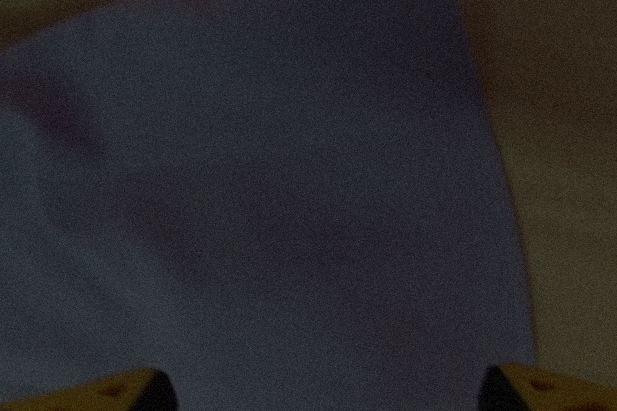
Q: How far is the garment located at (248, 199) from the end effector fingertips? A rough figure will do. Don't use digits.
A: One hundred thirty-one millimetres
